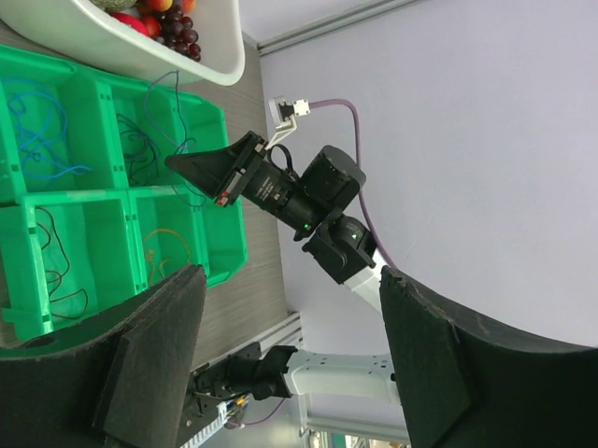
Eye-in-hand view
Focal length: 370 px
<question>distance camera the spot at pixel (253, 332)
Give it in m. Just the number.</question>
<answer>0.813</answer>
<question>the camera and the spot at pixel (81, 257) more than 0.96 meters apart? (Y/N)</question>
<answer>N.</answer>
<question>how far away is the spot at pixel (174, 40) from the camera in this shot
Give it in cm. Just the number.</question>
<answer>59.4</answer>
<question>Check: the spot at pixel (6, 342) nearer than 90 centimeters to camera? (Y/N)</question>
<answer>Y.</answer>
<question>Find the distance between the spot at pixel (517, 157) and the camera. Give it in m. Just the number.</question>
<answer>0.760</answer>
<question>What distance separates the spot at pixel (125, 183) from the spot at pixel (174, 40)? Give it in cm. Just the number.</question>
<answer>28.2</answer>
